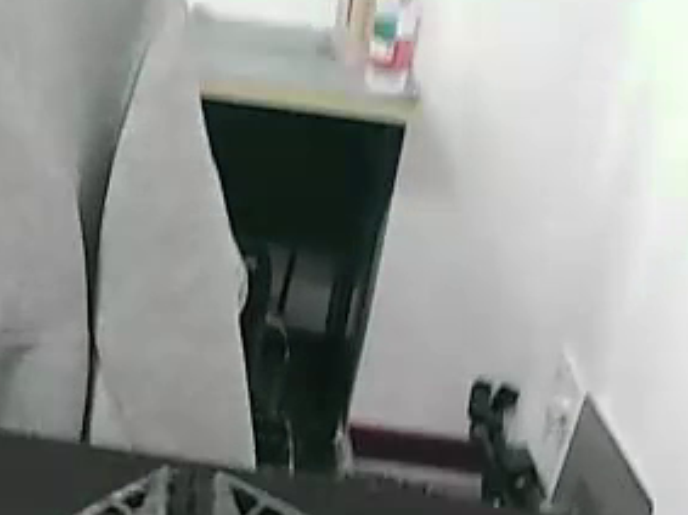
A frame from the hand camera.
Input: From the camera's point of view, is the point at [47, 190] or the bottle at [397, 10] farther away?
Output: The bottle at [397, 10]
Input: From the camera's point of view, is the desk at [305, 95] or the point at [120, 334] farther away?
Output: The desk at [305, 95]
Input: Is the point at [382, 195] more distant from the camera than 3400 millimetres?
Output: No
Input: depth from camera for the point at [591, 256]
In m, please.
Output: 1.872 metres
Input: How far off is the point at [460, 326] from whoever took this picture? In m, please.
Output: 2.084 metres
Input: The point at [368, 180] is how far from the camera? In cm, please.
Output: 178.7 centimetres
